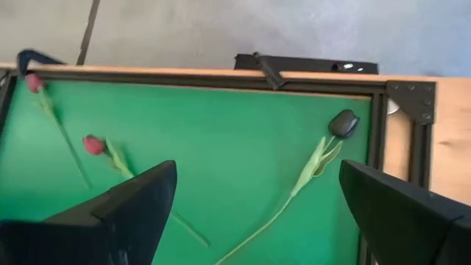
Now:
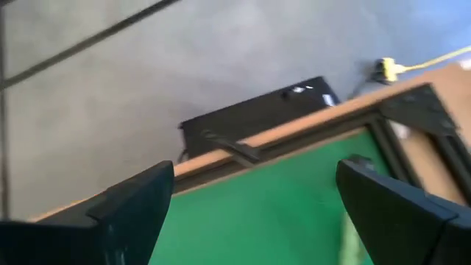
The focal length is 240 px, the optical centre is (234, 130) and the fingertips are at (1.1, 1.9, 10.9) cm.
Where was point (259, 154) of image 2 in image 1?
[284, 83]
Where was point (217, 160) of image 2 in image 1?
[253, 76]
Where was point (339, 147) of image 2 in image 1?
[343, 102]
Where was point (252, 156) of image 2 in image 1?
[279, 83]
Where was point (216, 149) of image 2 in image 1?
[257, 69]
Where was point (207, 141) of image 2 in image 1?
[255, 60]
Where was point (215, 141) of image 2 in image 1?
[261, 63]
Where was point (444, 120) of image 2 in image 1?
[429, 113]
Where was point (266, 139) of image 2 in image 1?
[296, 76]
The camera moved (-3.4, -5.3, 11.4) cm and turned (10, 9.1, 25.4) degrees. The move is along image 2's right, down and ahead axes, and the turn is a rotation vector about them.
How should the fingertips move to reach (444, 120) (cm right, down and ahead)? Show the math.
Match in image 1: (429, 113)
Lens distortion: small
With the camera's turn undone = (429, 113) rotated by (-10, -9.1, -25.4) degrees = (356, 89)
Shift in x = 356 - 444 = -88 px
Pixels from centre = 356 - 234 = 122 px
Depth = (focal length * move right - pixels from centre * move ahead) / shift = (240 * (-3.4) - 122 * 11.4) / (-88) = (-816 - 1390.8) / (-88) = -2206.8 / (-88) = 25.1 cm
Right of the camera ≈ 22.3 cm
Down from the camera ≈ -1.1 cm
Offset = (right, down, depth) - fingertips = (22.3, -1.1, 25.1) - (1.1, 1.9, 10.9) = (21.2, -3.0, 14.2) cm
If I closed now, would that point be between the fingertips? no
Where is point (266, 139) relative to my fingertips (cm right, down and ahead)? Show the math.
Match in image 1: (296, 76)
Lens distortion: small
With the camera's turn undone = (296, 76) rotated by (-10, -9.1, -25.4) degrees = (238, 106)
Shift in y = 106 - 139 = -33 px
Pixels from centre = 106 - 130 = -24 px
Depth = (focal length * move down - pixels from centre * move ahead) / shift = (240 * (-5.3) - (-24) * 11.4) / (-33) = (-1272 - (-273.6)) / (-33) = -998.4 / (-33) = 30.3 cm
Right of the camera = (x - centre x) * depth / focal length = (266 - 234) * 30.3 / 240 = 4.0 cm
Down from the camera = (y - centre y) * depth / focal length = (139 - 130) * 30.3 / 240 = 1.1 cm
Offset = (right, down, depth) - fingertips = (4.0, 1.1, 30.3) - (1.1, 1.9, 10.9) = (2.9, -0.8, 19.4) cm
If I closed now, would that point be between the fingertips? no
